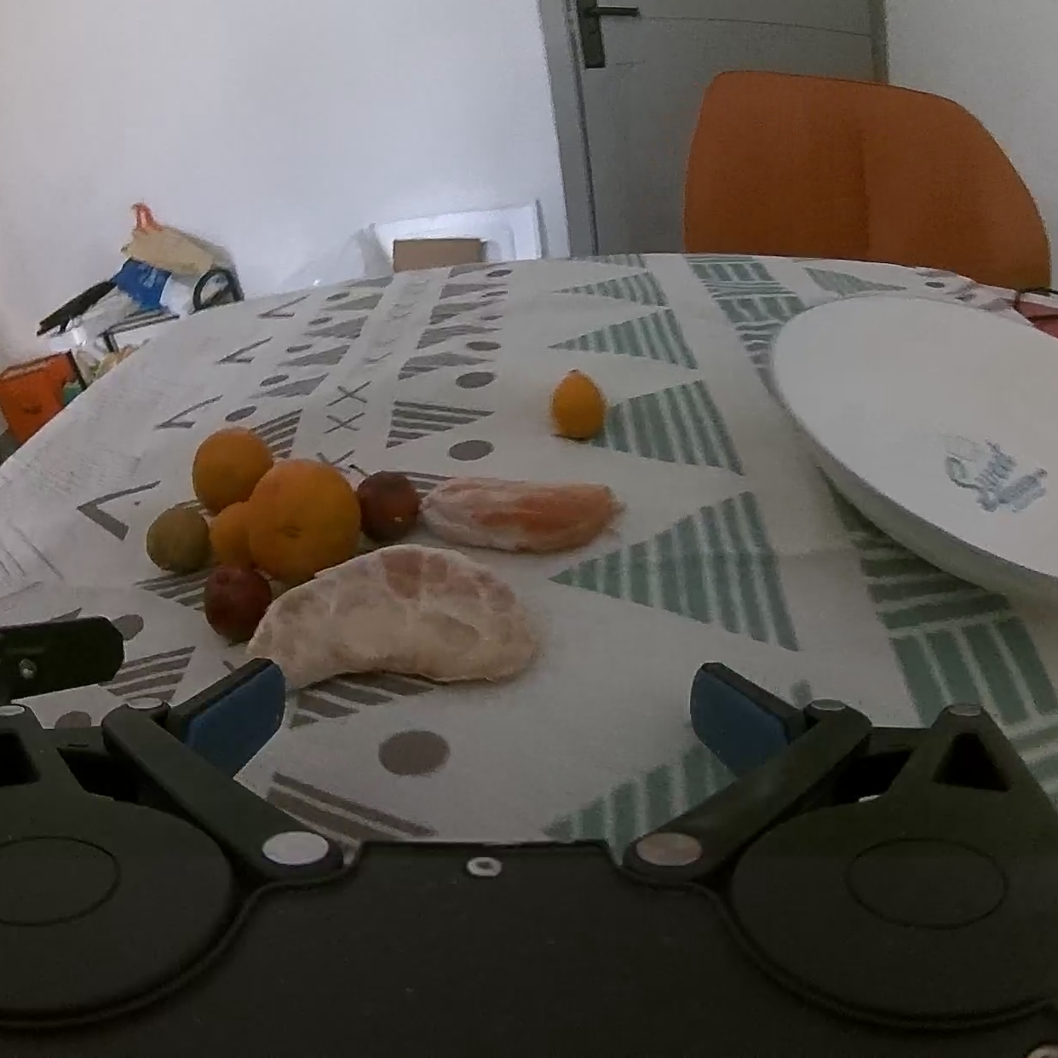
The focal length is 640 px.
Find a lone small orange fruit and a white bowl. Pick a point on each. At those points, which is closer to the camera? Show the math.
Lone small orange fruit: at (577, 405), depth: about 25.9 cm
White bowl: at (978, 454), depth: about 21.2 cm
Comparison: 21.2 < 25.9
Closer: white bowl
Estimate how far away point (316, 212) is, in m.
1.62
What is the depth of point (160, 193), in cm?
160.6
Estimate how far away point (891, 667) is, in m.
0.15
